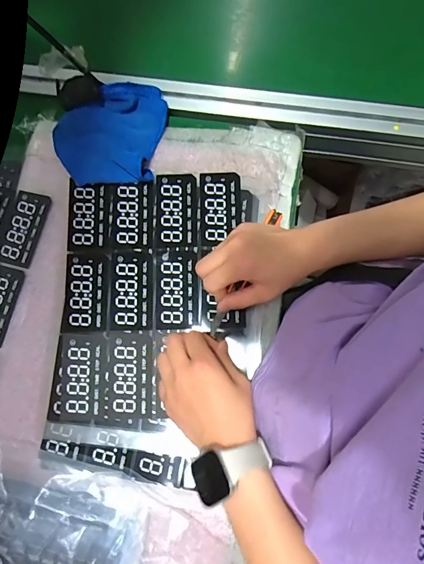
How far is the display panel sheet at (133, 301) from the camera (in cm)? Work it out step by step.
Endpoints: (159, 175), (134, 431)
True span ≈ 29.4 cm
Span in pixels = √((159 - 134)² + (431 - 175)²) = 257 px
Focal length ≈ 370 px
Depth = focal length · true span / span in pixels = 370 · 29.4 / 257 = 42.3 cm
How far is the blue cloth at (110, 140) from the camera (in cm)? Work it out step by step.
Endpoints: (52, 134), (163, 134)
True span ≈ 13.3 cm
Span in pixels = 163 - 52 = 111 px
Depth = focal length · true span / span in pixels = 370 · 13.3 / 111 = 44.3 cm
